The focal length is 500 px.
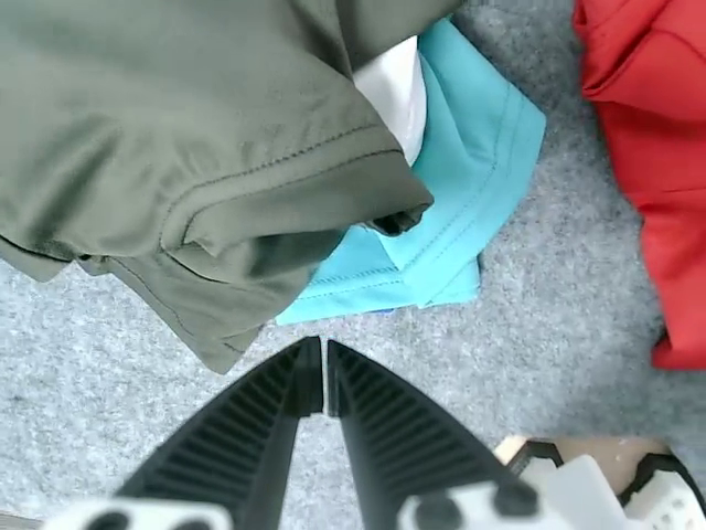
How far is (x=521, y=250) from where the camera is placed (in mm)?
223

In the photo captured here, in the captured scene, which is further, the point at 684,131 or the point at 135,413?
the point at 135,413

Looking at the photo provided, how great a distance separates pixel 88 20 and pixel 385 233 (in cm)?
10.1

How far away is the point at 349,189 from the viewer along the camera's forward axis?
0.446 feet

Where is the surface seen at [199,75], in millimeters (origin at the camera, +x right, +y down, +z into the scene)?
(-38, -47, 124)

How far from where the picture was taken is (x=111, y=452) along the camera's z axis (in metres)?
0.280

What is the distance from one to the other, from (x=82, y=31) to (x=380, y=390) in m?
0.118

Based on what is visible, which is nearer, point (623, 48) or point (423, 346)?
point (623, 48)

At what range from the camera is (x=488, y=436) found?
0.238 meters

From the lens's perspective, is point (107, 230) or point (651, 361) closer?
point (107, 230)

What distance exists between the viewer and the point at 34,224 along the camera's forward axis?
0.179 meters

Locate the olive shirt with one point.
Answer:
(189,145)

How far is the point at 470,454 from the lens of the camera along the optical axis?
0.087 metres

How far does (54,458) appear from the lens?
0.286 m

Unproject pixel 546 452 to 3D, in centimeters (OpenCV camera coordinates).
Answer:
(9.4, 8.9, 24.1)

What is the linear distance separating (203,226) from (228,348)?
3.85 inches

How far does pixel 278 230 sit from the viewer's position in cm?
14.9

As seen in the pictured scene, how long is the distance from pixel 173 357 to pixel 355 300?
0.109 metres
